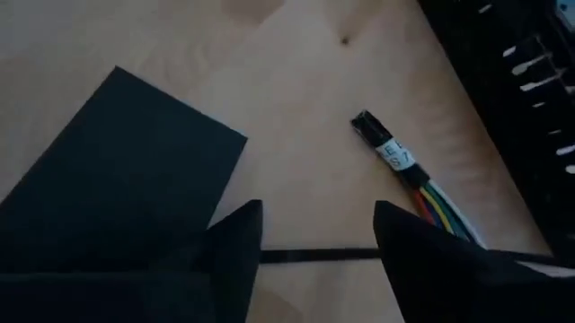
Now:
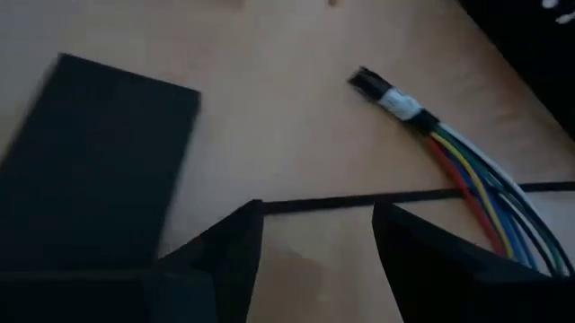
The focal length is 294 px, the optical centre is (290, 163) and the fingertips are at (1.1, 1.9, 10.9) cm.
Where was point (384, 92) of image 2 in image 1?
[384, 141]
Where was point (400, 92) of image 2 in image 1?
[398, 144]
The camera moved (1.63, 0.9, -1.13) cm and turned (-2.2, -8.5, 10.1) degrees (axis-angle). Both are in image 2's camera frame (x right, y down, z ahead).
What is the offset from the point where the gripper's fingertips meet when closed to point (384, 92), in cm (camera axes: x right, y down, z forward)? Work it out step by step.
Match in image 1: (384, 141)
Lens distortion: small
Corrected for the turn = (384, 141) rotated by (2.2, 8.5, -10.1) degrees = (428, 107)
Disparity in x = 428 - 384 = 44 px
Pixels from centre = 428 - 290 = 138 px
Depth = (focal length * move right - pixels from centre * move ahead) / disparity = (294 * 1.63 - 138 * (-1.13)) / 44 = (479.22 - (-155.94)) / 44 = 635.16 / 44 = 14.4 cm
Right of the camera = (x - centre x) * depth / focal length = (384 - 290) * 14.4 / 294 = 4.6 cm
Down from the camera = (y - centre y) * depth / focal length = (92 - 163) * 14.4 / 294 = -3.5 cm
Offset = (right, down, depth) - fingertips = (4.6, -3.5, 14.4) - (1.1, 1.9, 10.9) = (3.5, -5.4, 3.5) cm
Would the fingertips close on that exact spot? no
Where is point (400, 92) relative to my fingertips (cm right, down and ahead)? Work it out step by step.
Match in image 1: (398, 144)
Lens distortion: small
Corrected for the turn = (398, 144) rotated by (2.2, 8.5, -10.1) degrees = (445, 107)
Disparity in x = 445 - 400 = 45 px
Pixels from centre = 445 - 290 = 155 px
Depth = (focal length * move right - pixels from centre * move ahead) / disparity = (294 * 1.63 - 155 * (-1.13)) / 45 = (479.22 - (-175.15)) / 45 = 654.37 / 45 = 14.5 cm
Right of the camera = (x - centre x) * depth / focal length = (400 - 290) * 14.5 / 294 = 5.4 cm
Down from the camera = (y - centre y) * depth / focal length = (92 - 163) * 14.5 / 294 = -3.5 cm
Offset = (right, down, depth) - fingertips = (5.4, -3.5, 14.5) - (1.1, 1.9, 10.9) = (4.3, -5.4, 3.6) cm
Would the fingertips close on that exact spot? no
